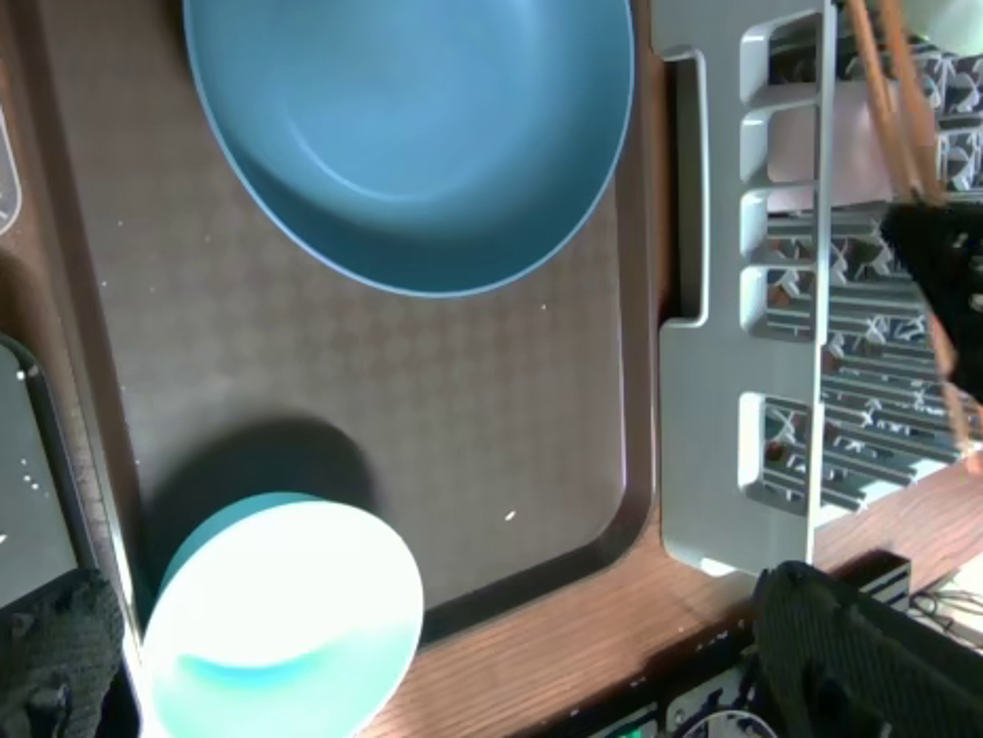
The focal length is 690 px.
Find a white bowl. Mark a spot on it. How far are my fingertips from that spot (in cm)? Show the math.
Where the fingertips would meet: at (425, 601), depth: about 9.5 cm
White bowl: at (282, 620), depth: about 33.5 cm
Ahead = object depth - fingertip depth = 33.5 - 9.5 = 24.0 cm
Right of the fingertips: about -7.2 cm
Down from the fingertips: about 9.4 cm
Distance = sqrt(ahead^2 + right^2 + down^2) = sqrt(24.0^2 + (-7.2)^2 + 9.4^2) = 26.8 cm
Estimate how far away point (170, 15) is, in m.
0.272
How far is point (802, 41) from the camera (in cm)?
32.9
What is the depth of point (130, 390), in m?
0.286
